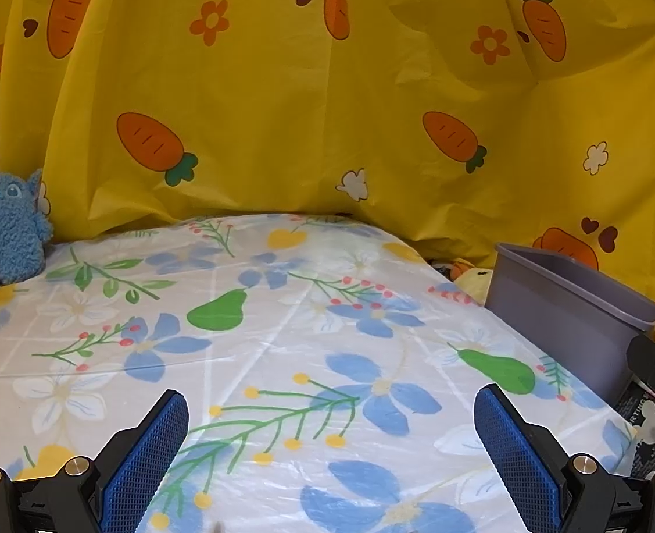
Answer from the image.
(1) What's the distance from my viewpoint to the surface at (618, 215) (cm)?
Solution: 47.9 centimetres
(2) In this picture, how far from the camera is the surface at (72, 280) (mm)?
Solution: 373 millimetres
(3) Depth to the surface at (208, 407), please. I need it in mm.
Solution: 233 millimetres
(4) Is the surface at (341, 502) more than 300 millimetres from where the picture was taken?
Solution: No
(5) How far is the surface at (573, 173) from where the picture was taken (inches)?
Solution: 21.6 inches
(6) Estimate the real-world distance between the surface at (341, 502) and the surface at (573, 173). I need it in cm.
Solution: 68.4 centimetres
